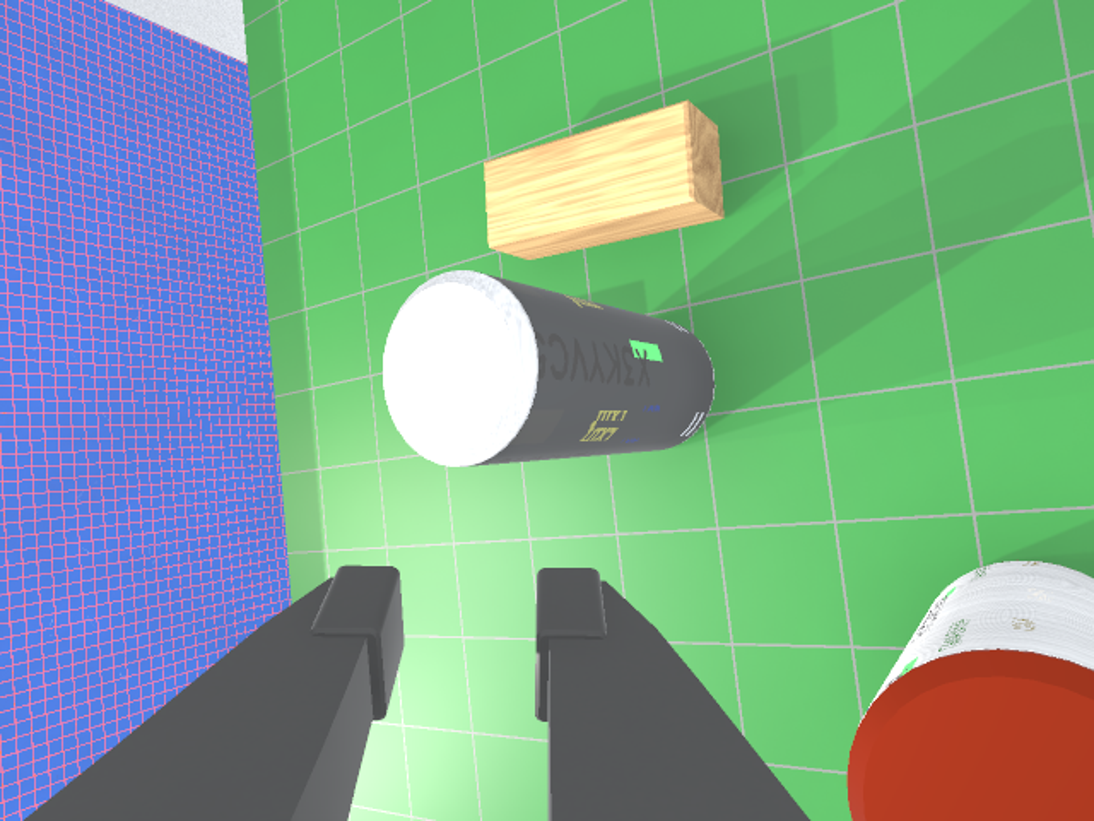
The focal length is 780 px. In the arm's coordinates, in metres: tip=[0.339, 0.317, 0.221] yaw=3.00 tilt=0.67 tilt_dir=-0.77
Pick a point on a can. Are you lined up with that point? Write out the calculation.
Can: at (537, 375)
Going straight down, the gripper lands at: (819, 493)
Offset right in the image ≈ -0.039 m
Offset up in the image ≈ 0.038 m
Image right, in the arm's axes = (cos(yaw), sin(yaw)) = (cos(3.00), sin(3.00)) = (-0.990, 0.141)
Image up, in the arm's axes = (-sin(yaw), cos(yaw)) = (-0.141, -0.990)
Move = offset right × image right + offset up × image up = -0.039 × (-0.990, 0.141) + 0.038 × (-0.141, -0.990) = (0.033, -0.043) m
Goal = tip + move = (0.339, 0.317) + (0.033, -0.043) = (0.372, 0.274) m
Distance to move = √(0.033² + (-0.043)²) = 0.054 m
Lined up (within 0.02 m)? 0.054 ≥ 0.02, so no
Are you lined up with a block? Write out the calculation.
Block: at (605, 183)
Going straight down, the gripper lands at: (819, 493)
Offset right in the image ≈ -0.072 m
Offset up in the image ≈ 0.115 m
Image right, in the arm's axes = (cos(yaw), sin(yaw)) = (cos(3.00), sin(3.00)) = (-0.990, 0.141)
Image up, in the arm's axes = (-sin(yaw), cos(yaw)) = (-0.141, -0.990)
Move = offset right × image right + offset up × image up = -0.072 × (-0.990, 0.141) + 0.115 × (-0.141, -0.990) = (0.055, -0.124) m
Goal = tip + move = (0.339, 0.317) + (0.055, -0.124) = (0.394, 0.193) m
Distance to move = √(0.055² + (-0.124)²) = 0.136 m
Lined up (within 0.02 m)? 0.136 ≥ 0.02, so no
